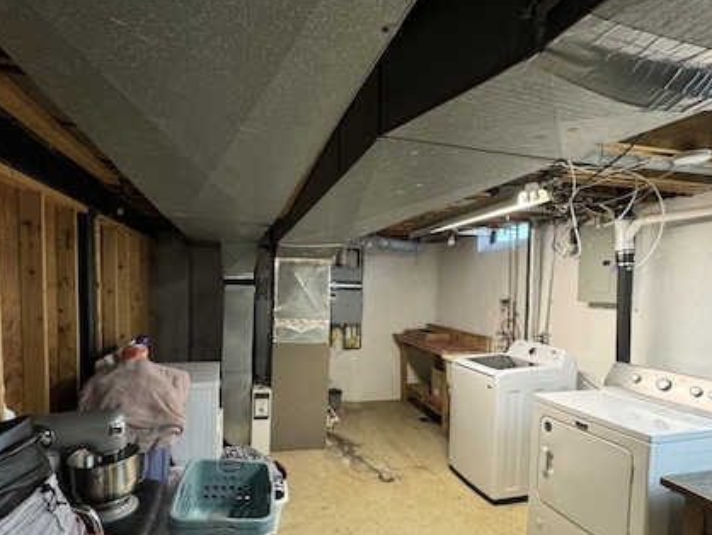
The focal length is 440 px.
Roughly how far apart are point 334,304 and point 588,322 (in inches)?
112

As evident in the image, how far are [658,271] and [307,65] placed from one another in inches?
110

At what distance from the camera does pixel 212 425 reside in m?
2.55

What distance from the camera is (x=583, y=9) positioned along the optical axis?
2.17ft

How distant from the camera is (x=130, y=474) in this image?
1.67m

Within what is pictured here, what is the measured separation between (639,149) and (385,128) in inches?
50.8

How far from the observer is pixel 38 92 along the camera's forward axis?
1.47m

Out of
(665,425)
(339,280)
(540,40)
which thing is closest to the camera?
(540,40)

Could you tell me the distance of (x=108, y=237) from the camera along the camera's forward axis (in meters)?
3.01

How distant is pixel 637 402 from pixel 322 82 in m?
2.41

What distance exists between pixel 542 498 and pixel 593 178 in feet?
5.83

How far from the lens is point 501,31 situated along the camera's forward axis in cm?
80

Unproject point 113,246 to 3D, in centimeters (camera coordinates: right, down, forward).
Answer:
(-171, -12, 307)

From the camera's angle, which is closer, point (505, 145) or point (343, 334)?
point (505, 145)

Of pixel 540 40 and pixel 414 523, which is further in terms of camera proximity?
pixel 414 523

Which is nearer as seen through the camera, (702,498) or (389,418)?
(702,498)

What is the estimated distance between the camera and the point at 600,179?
2351 mm

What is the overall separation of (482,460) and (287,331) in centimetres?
200

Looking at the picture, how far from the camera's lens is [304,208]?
2273 millimetres

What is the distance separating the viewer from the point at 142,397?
2039mm

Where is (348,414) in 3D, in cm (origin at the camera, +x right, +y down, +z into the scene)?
(-10, 175, 490)

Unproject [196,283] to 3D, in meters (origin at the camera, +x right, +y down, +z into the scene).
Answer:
(-1.70, 0.21, 4.62)

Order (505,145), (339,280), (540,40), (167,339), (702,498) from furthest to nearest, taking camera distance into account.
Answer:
1. (339,280)
2. (167,339)
3. (702,498)
4. (505,145)
5. (540,40)
